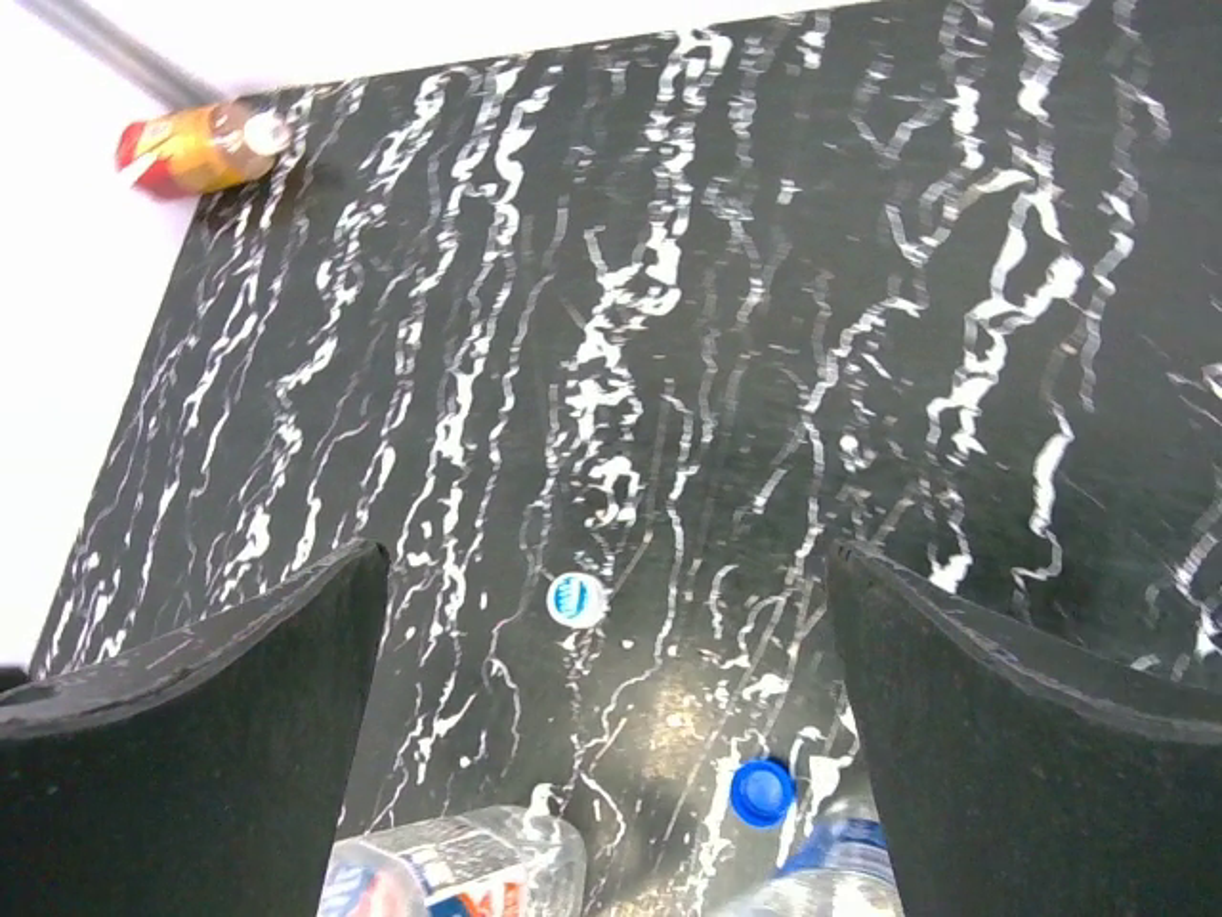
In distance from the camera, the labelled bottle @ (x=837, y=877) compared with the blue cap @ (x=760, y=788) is closer.
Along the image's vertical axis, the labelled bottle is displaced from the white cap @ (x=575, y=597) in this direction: down.
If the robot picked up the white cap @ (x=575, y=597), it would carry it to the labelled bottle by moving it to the right in the frame.
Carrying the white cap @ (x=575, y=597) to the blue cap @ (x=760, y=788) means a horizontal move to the right in the frame.
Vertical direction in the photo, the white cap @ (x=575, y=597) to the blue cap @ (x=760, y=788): down.
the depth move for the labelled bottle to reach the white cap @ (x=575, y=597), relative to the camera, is farther
